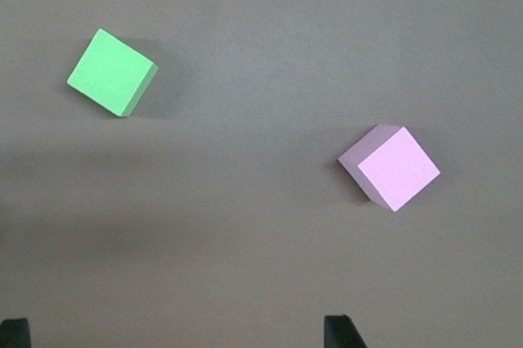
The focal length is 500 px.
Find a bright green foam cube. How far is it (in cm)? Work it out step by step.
Pixel: (112, 74)
Edge pixels: (83, 55), (142, 93)
Apparent span = √((142 − 83)² + (93 − 55)²) = 70 px
Physical span ≈ 6.4 cm
Depth = focal length × physical span ÷ apparent span = 500 × 6.4 ÷ 70 = 45.7 cm
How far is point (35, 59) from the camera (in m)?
0.518
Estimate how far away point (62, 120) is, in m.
0.523
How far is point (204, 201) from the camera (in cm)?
53.4
